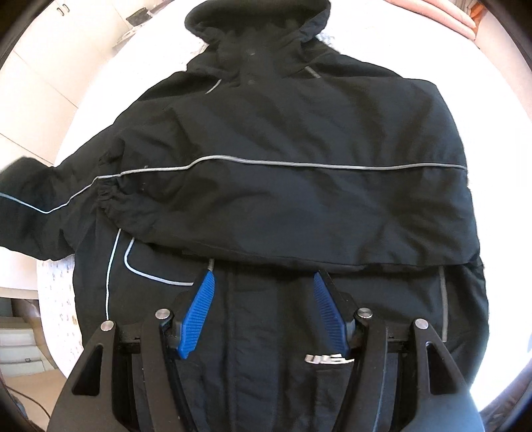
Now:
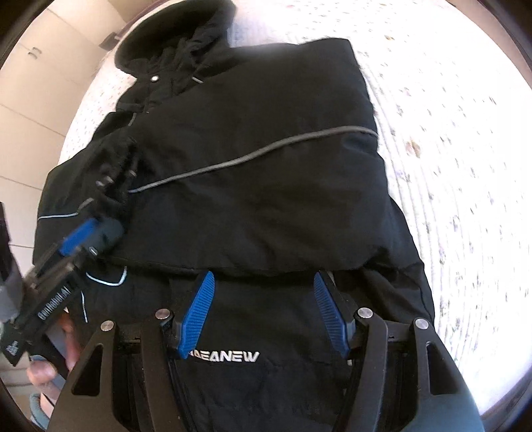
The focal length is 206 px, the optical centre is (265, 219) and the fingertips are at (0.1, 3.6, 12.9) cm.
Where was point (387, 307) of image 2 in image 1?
[473, 296]
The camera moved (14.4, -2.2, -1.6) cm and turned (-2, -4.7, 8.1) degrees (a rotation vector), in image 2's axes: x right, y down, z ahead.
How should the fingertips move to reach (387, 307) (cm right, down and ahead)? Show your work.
In image 1: (473, 296)
Lens distortion: too large to triangulate
Estimated depth ≈ 12.5 cm
Right of the camera ≈ 9.2 cm
Down from the camera ≈ 6.7 cm
From the fingertips = (right, down, depth) - fingertips = (9.2, 6.7, 12.5) - (0.1, 3.6, 12.9) = (9.1, 3.1, -0.4) cm
Between the fingers? no
